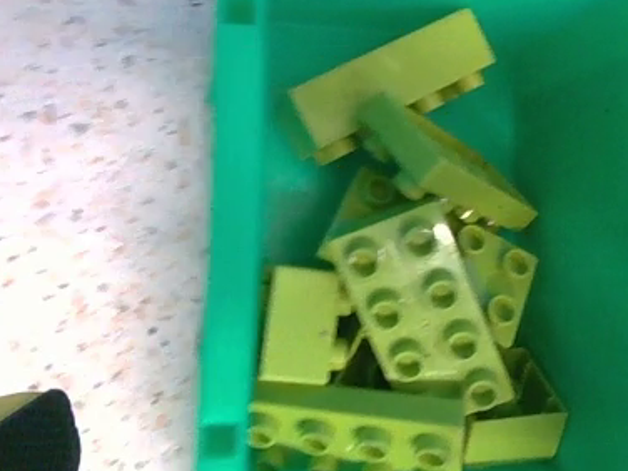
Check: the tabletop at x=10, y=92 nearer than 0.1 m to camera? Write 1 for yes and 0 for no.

0

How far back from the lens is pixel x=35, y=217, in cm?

Approximately 20.4 cm.

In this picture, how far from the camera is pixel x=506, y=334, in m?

About 0.186 m.

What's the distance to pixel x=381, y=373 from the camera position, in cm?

Maybe 19.2 cm.

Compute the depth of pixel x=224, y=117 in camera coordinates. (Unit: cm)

About 13.6 cm.

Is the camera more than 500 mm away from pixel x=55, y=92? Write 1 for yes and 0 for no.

0

